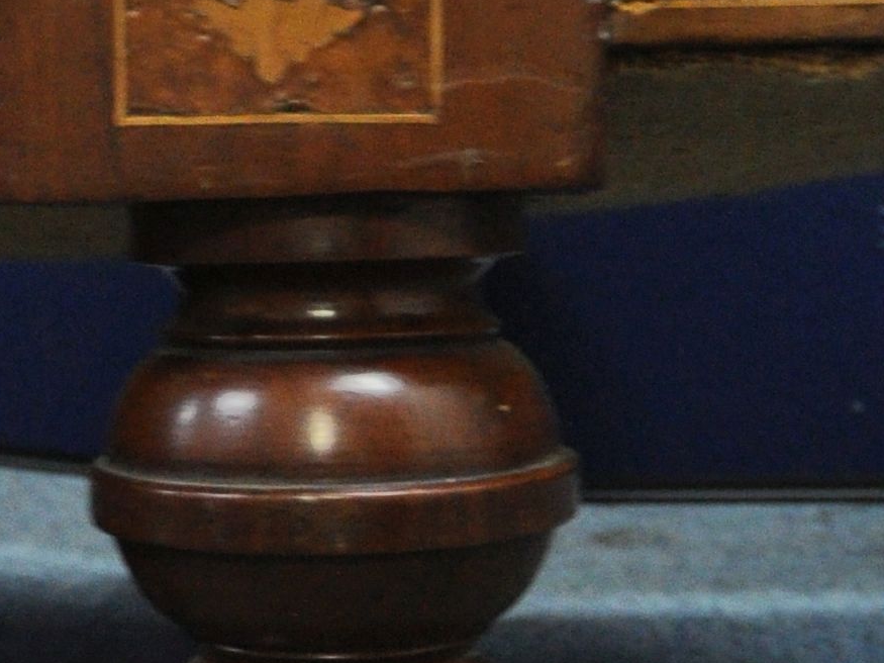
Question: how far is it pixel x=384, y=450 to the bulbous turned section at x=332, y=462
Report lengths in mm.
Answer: Around 7 mm, point to point.

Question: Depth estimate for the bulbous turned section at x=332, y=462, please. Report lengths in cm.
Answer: Looks like 38.4 cm.

